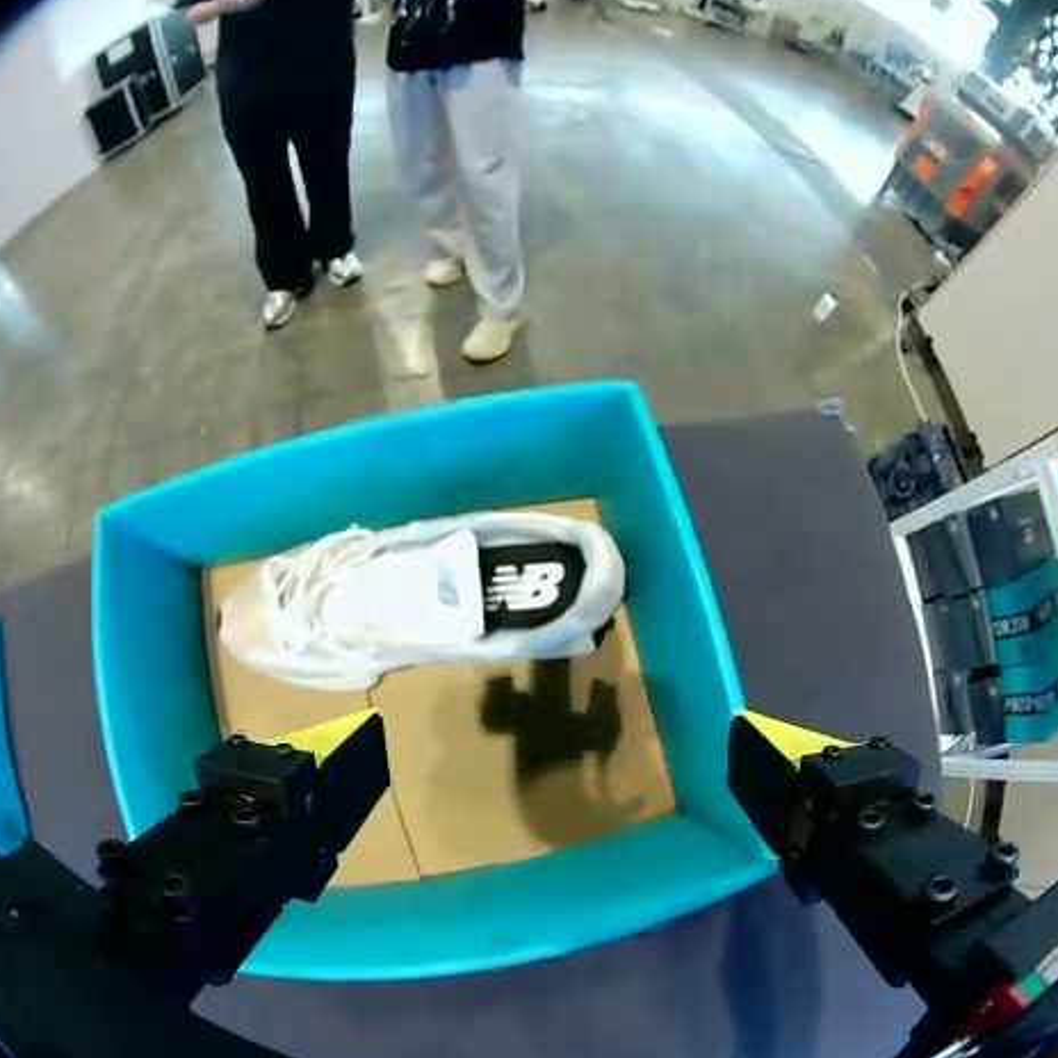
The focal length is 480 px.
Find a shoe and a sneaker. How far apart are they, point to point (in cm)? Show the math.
Shoe: at (359, 605), depth ≈ 25.6 cm
Sneaker: at (343, 270), depth ≈ 133.1 cm
Gap in the image plane ≈ 116.6 cm
Depth gap = 133.1 - 25.6 = 107.5 cm
Straight-line distance = sqrt(gap in the image plane^2 + depth gap^2) = sqrt(116.6^2 + 107.5^2) = 158.6 cm
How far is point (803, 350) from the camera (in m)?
1.55
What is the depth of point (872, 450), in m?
1.45
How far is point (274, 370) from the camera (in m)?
1.26
